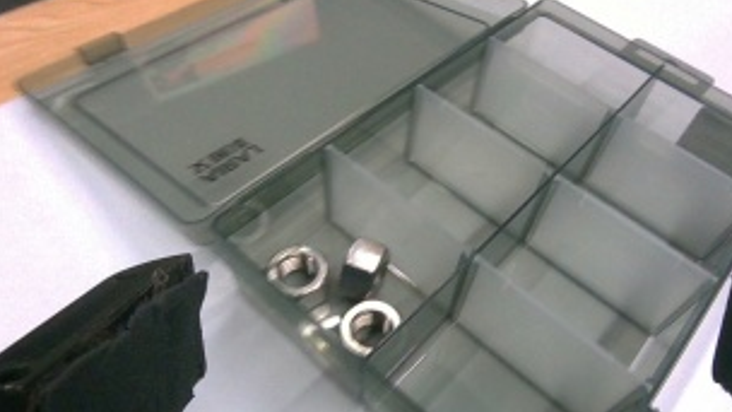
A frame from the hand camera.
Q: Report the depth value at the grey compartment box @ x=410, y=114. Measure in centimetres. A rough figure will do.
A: About 21 centimetres.
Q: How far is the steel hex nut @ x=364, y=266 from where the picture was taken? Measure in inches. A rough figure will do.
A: Around 7 inches.
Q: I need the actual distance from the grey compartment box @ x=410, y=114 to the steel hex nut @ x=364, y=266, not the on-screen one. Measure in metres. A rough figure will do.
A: Close to 0.07 metres.
